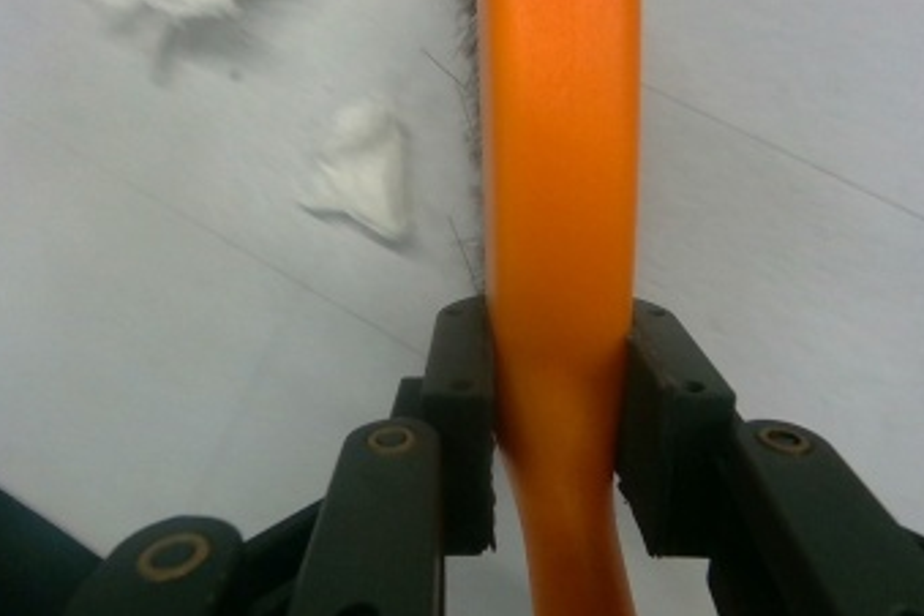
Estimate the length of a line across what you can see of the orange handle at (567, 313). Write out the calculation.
Actual span ≈ 2.1 cm
Endpoints: (491, 313), (628, 313)
Span in pixels = 628 − 491 = 137 px
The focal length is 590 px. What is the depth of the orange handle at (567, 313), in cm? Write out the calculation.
Depth = focal length × actual span ÷ span in pixels = 590 × 2.1 ÷ 137 = 9.0 cm
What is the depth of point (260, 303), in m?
0.173
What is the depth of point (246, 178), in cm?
17.4
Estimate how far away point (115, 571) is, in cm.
5.5
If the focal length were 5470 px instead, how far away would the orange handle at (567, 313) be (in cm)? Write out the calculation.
Depth = focal length × actual span ÷ span in pixels = 5470 × 2.1 ÷ 137 = 83.8 cm
